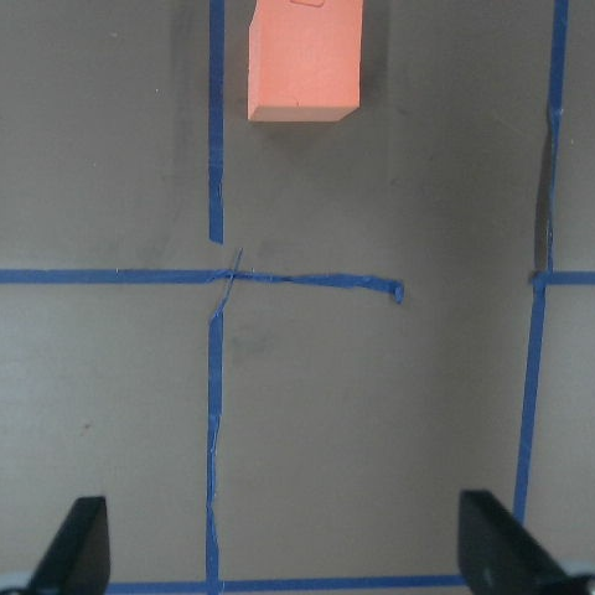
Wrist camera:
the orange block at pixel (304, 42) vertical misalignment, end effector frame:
up 7.3 in
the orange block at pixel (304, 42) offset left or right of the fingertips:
right 1.0 in
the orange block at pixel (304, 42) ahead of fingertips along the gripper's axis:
7.4 in
